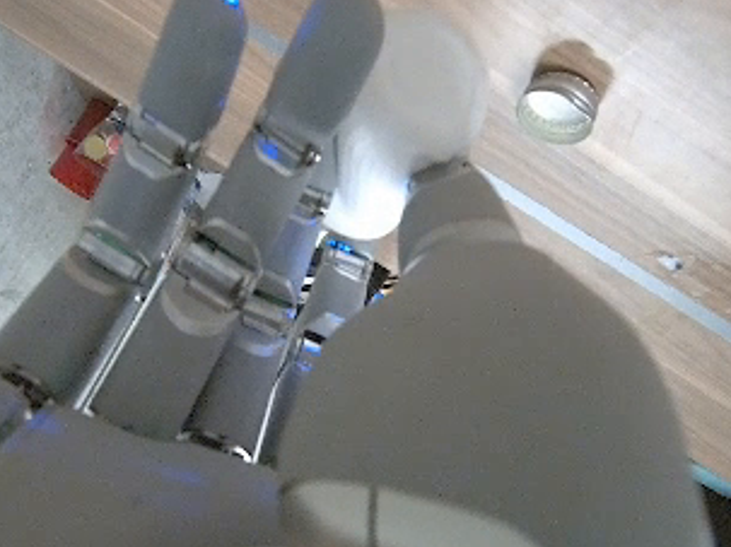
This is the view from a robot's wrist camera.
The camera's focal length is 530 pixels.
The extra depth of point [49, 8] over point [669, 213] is 135 mm.
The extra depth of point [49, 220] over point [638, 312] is 516 mm.
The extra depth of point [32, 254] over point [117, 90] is 406 mm.
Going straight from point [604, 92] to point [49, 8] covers 470 mm.
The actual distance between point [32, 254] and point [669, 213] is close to 1029 mm.
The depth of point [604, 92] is 290 mm.
